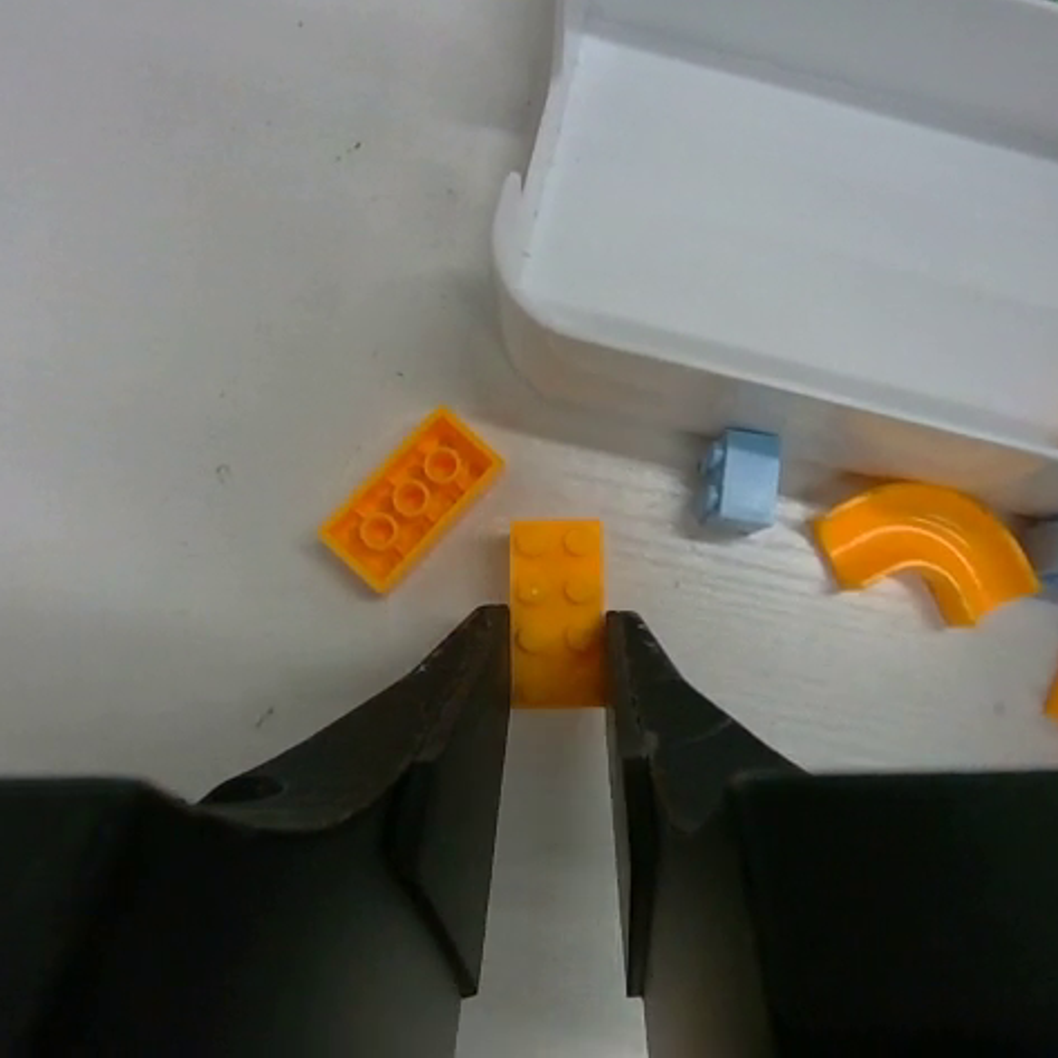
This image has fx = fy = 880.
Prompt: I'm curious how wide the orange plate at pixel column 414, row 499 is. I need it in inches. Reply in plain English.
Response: The physical width of the orange plate at pixel column 414, row 499 comes out to 0.7 in.

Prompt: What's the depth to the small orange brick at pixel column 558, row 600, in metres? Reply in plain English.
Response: The small orange brick at pixel column 558, row 600 appears at a camera distance of 0.151 m.

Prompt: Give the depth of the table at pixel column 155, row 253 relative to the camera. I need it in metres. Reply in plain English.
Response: The distance between the lens and the table at pixel column 155, row 253 is 0.164 m.

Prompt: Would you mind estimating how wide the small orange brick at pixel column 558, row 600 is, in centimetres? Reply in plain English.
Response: Measured across, the small orange brick at pixel column 558, row 600 comes to 1.6 cm.

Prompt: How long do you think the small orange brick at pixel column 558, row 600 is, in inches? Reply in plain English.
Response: The physical length of the small orange brick at pixel column 558, row 600 comes to roughly 1.3 in.

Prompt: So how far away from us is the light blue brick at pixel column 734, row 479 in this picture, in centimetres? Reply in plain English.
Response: In this image, the depth of the light blue brick at pixel column 734, row 479 is roughly 15.4 cm.

